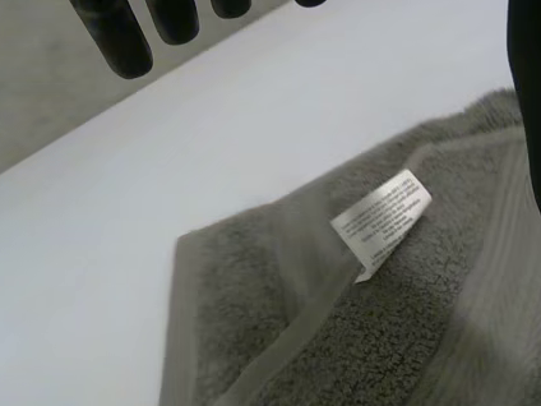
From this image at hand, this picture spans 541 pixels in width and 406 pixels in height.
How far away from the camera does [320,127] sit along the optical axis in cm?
38.2

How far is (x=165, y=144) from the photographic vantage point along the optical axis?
1.638ft

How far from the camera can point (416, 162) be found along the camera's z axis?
0.292 metres

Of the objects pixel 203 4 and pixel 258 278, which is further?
pixel 203 4

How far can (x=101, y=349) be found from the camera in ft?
0.988

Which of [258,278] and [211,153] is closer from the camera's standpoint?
[258,278]

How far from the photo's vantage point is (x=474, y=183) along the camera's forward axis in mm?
258

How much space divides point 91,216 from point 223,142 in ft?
0.425

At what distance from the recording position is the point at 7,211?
22.20 inches

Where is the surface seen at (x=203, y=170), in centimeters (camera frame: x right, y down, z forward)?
(-5.4, -2.7, 41.6)

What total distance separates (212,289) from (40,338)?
12.7 cm

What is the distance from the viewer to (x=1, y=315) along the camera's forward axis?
0.385m

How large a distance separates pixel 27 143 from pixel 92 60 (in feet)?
0.458

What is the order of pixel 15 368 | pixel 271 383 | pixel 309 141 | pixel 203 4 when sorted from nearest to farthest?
pixel 271 383
pixel 15 368
pixel 309 141
pixel 203 4

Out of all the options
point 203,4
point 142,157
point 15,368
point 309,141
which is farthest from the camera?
point 203,4

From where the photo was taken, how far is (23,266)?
0.433 metres

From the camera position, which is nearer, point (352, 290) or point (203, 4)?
point (352, 290)

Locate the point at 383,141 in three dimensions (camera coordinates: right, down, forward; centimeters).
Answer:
(7.5, -4.1, 32.8)

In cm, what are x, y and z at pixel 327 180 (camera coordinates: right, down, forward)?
(3.7, -1.5, 32.4)

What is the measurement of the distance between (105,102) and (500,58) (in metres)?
0.532

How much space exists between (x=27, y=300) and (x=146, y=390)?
173mm

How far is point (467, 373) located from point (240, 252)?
0.155 m

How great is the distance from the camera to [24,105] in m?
0.669
